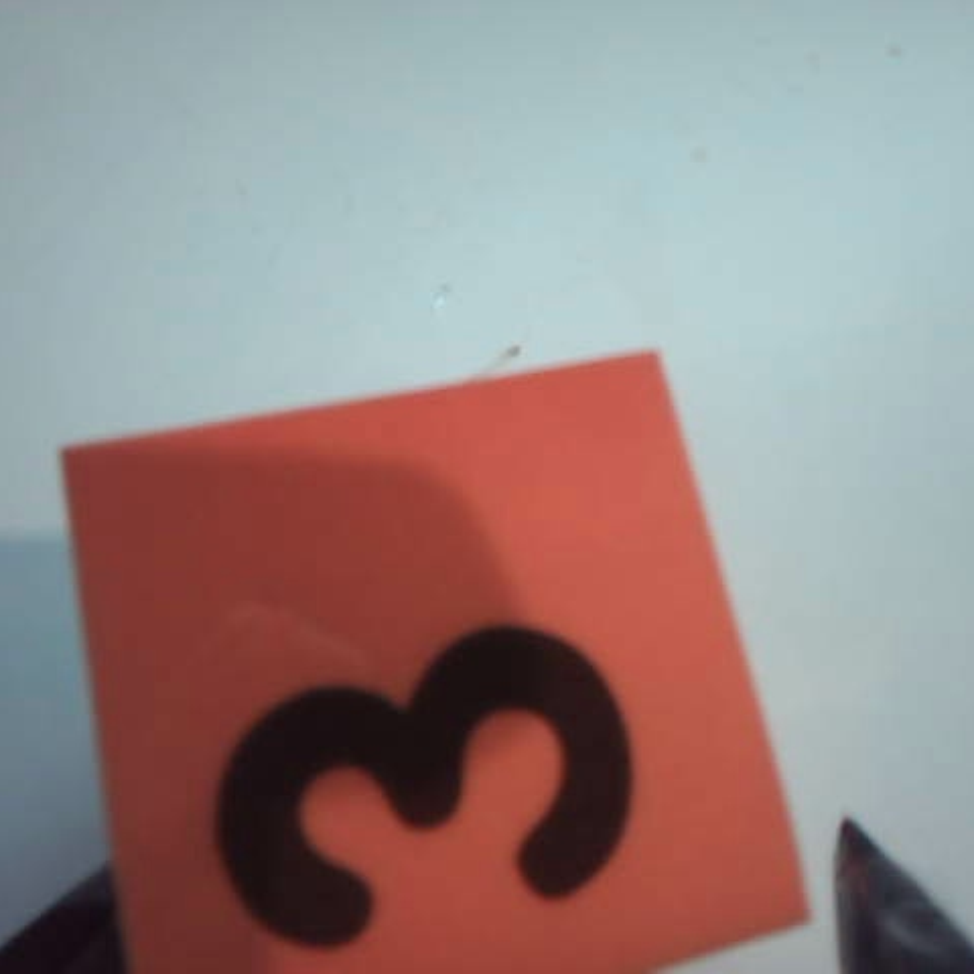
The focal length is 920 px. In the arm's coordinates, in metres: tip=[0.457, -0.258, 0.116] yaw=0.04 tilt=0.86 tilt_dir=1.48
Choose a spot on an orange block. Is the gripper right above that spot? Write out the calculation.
Orange block: at (429, 719)
Going straight down, the gripper lands at: (503, 858)
Error right in the image ≈ -0.009 m
Error up in the image ≈ 0.010 m
Image right, in the arm's axes = (cos(yaw), sin(yaw)) = (cos(0.04), sin(0.04)) = (0.999, 0.040)
Image up, in the arm's axes = (-sin(yaw), cos(yaw)) = (-0.040, 0.999)
Move = error right × image right + error up × image up = -0.009 × (0.999, 0.040) + 0.010 × (-0.040, 0.999) = (-0.009, 0.010) m
Target = tip + move = (0.457, -0.258) + (-0.009, 0.010) = (0.448, -0.248) m
Length of the move = √((-0.009)² + 0.010²) = 0.013 m
Lined up (within 0.02 m)? 0.013 < 0.02, so yes
